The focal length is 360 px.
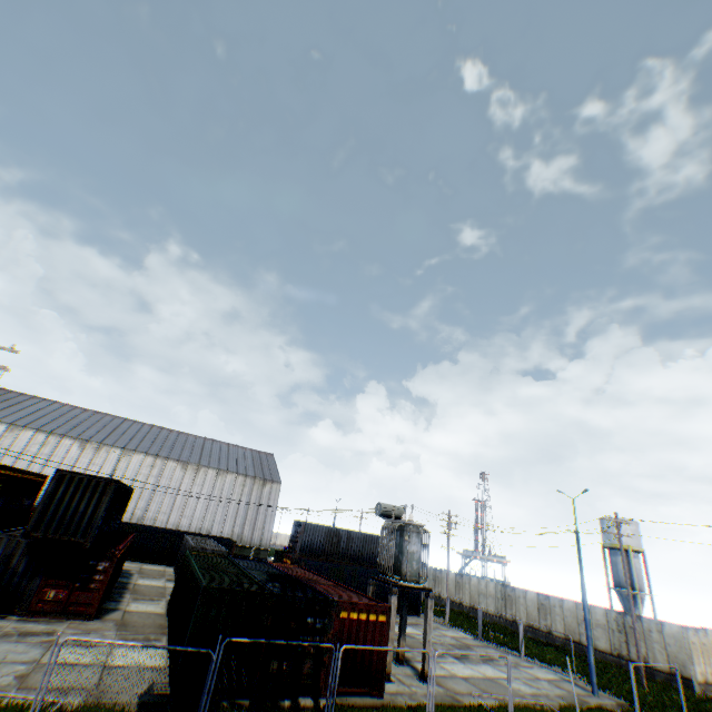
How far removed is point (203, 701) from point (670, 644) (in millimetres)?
30588

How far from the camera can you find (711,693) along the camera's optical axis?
22.2 meters

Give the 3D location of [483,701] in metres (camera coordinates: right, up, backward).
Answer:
(5.44, -14.74, -15.20)

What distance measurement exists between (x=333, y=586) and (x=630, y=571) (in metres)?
43.2

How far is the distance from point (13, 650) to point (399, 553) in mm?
15569

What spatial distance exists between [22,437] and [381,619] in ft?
174

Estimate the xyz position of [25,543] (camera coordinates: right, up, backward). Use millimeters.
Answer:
(-15340, -8688, -16500)

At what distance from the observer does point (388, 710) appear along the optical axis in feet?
42.0

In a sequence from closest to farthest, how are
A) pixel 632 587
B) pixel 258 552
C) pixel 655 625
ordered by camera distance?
1. pixel 655 625
2. pixel 632 587
3. pixel 258 552

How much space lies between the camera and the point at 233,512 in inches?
2046

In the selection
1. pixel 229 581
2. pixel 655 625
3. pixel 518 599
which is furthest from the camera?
pixel 518 599

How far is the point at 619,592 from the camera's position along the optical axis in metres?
41.9

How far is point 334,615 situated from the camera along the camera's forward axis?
1402 centimetres

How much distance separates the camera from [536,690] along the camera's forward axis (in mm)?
17797

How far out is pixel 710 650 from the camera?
77.5 feet

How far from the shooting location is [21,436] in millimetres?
45219

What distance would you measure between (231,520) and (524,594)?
38.2 meters

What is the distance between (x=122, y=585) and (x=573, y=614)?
3461cm

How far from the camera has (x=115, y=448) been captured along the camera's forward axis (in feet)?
162

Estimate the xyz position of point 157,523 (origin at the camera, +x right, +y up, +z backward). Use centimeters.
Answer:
(-2622, -2210, -4700)

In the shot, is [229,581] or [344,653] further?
[229,581]

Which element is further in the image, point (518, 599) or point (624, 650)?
point (518, 599)

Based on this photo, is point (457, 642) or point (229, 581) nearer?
point (229, 581)
